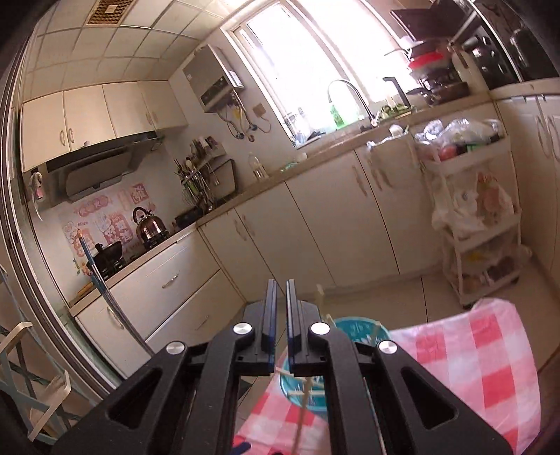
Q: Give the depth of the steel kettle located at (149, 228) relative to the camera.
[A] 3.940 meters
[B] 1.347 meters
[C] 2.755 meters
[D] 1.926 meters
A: [B] 1.347 meters
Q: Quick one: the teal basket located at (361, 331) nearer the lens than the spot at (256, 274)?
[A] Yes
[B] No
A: [A] Yes
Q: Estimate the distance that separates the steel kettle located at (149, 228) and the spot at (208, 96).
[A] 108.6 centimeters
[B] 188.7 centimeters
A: [A] 108.6 centimeters
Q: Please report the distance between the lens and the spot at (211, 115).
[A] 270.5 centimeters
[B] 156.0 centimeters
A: [B] 156.0 centimeters
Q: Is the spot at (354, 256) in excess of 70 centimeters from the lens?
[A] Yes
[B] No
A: [A] Yes
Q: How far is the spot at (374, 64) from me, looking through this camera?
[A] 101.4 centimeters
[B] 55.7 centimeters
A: [A] 101.4 centimeters
